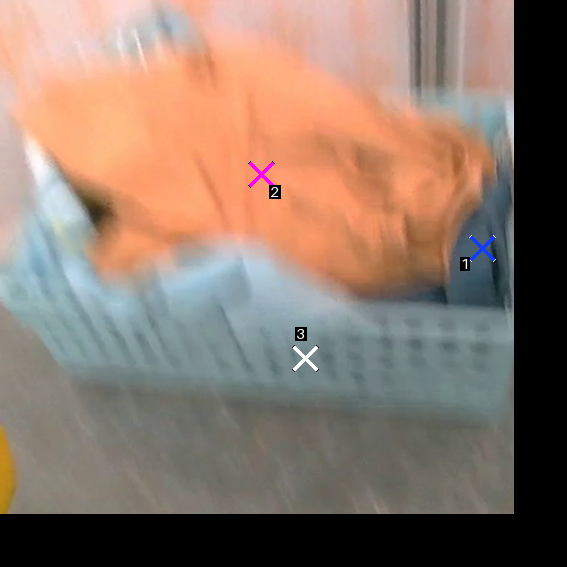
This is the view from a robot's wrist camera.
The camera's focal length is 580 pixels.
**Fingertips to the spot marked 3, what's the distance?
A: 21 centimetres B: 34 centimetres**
A

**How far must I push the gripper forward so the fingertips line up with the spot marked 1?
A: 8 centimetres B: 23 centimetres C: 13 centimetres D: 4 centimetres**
B

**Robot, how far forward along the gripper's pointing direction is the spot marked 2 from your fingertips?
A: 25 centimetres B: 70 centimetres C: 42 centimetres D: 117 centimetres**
A

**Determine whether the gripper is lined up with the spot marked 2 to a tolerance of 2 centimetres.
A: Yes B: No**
B

